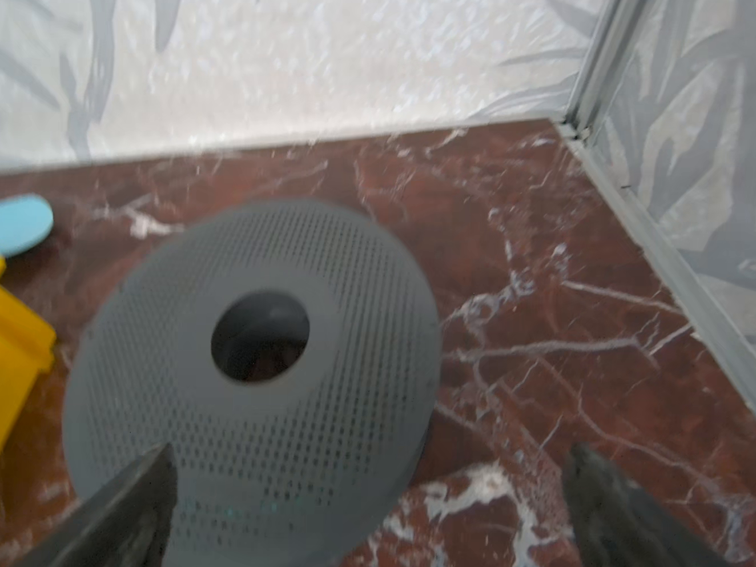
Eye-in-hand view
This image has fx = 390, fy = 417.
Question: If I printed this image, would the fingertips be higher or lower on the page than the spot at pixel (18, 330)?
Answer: lower

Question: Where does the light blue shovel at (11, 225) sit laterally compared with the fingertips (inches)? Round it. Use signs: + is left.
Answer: +13

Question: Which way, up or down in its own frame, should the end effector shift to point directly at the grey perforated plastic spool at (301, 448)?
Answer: down

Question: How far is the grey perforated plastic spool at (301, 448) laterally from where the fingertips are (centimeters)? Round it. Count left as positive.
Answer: +3

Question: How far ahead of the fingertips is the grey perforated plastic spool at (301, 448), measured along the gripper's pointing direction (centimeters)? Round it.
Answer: 6

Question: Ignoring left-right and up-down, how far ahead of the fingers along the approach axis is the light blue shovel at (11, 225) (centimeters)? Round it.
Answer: 27

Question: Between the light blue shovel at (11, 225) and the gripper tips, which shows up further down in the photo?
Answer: the gripper tips

